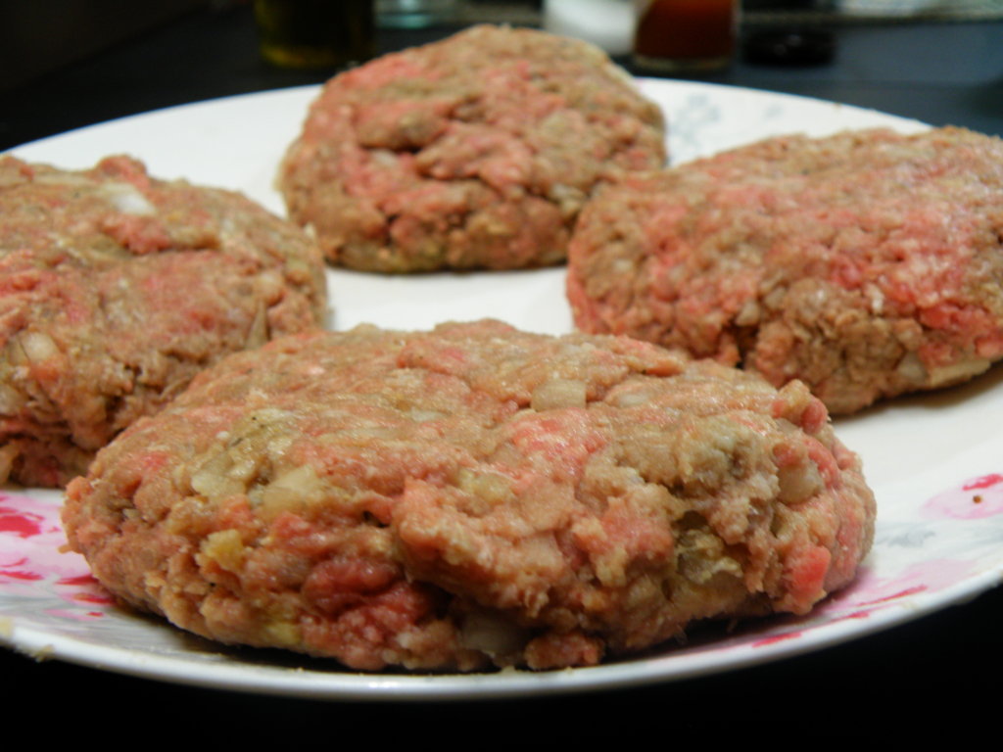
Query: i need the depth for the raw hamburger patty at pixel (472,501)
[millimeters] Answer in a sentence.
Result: In this image, the depth of the raw hamburger patty at pixel (472,501) is roughly 182 millimeters.
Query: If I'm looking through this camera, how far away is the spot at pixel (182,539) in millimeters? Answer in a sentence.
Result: The camera sees the spot at pixel (182,539) at a depth of 188 millimeters.
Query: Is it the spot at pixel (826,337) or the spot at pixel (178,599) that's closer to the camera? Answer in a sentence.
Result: Comparing the spot at pixel (826,337) with the spot at pixel (178,599), the nearer to the camera is the spot at pixel (178,599).
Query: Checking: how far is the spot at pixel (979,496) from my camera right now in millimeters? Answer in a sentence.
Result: The spot at pixel (979,496) sits 220 millimeters from the camera.
